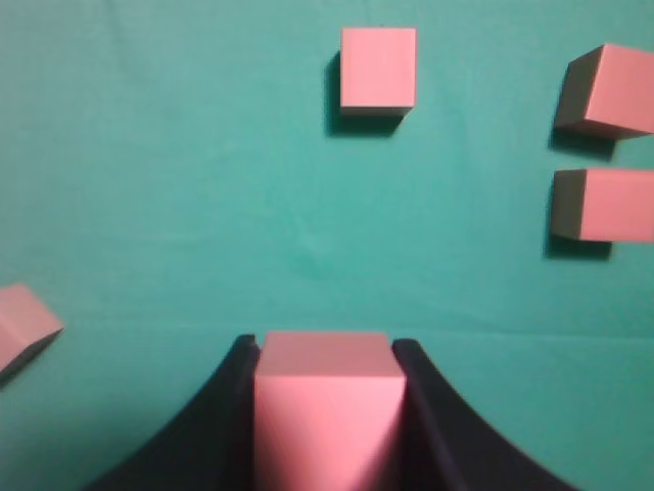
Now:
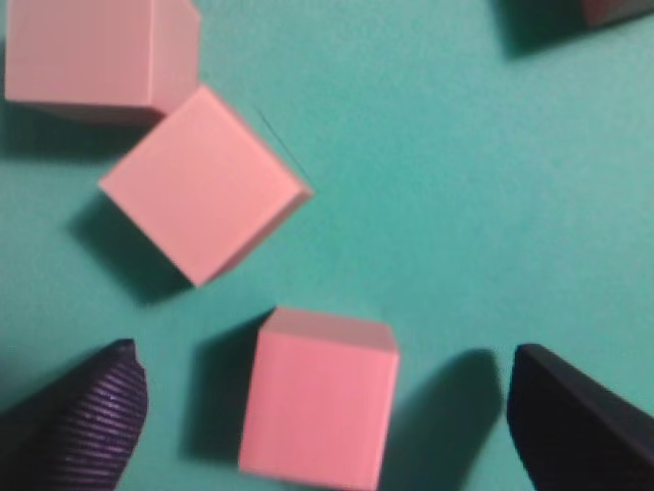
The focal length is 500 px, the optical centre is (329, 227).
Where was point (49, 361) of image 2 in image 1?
out of view
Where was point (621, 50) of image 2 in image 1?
[52, 371]
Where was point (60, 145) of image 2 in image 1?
out of view
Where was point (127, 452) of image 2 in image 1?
on the gripper
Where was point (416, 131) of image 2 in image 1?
out of view
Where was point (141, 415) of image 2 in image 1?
on the gripper
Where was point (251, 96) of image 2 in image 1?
out of view
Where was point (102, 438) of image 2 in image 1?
on the gripper
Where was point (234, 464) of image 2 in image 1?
out of view
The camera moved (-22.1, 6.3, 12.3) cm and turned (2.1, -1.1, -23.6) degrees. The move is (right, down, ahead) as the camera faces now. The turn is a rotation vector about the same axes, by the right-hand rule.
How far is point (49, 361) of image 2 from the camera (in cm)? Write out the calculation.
Same point in image 1: out of view, so can't triangulate
Depth by eye ≈ 13.5 cm
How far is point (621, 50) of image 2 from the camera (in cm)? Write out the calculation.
Same point in image 1: (52, 371)
Lens distortion: small
Without the rotation = (52, 371) rotated by (-2.1, 1.1, 23.6) degrees = (25, 268)
Shift in x = 25 - 621 = -596 px
Pixels from centre = 25 - 329 = -304 px
Depth = (focal length × move right - pixels from centre × move ahead) / shift = (500 × (-22.1) - (-304) × 12.3) / (-596) = (-11050 - (-3739.2)) / (-596) = -7310.8 / (-596) = 12.3 cm
